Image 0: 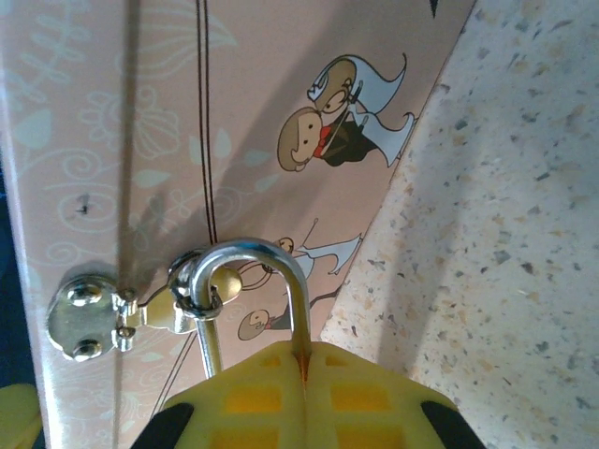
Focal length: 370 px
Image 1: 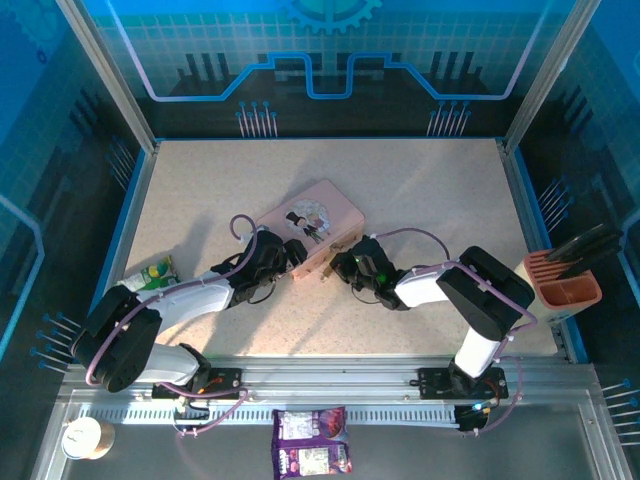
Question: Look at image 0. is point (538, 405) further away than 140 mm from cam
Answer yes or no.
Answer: no

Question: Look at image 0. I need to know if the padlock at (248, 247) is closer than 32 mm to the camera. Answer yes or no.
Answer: no

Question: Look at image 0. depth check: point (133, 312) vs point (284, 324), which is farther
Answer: point (284, 324)

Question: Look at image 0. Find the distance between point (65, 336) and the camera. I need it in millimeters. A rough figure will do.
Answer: 75 mm

